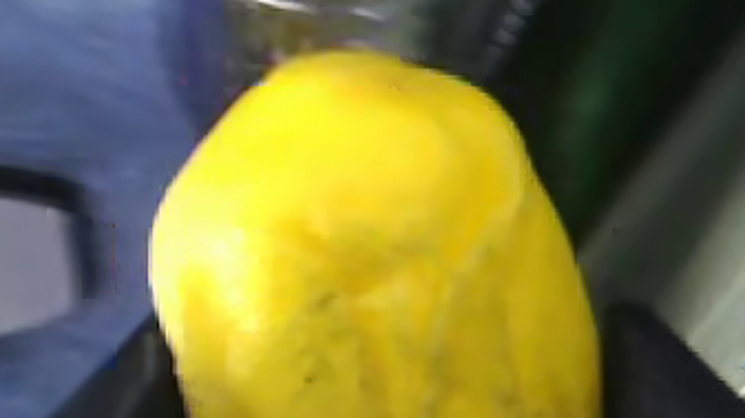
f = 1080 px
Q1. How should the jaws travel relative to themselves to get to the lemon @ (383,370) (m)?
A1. left 0.001 m, up 0.014 m, back 0.018 m

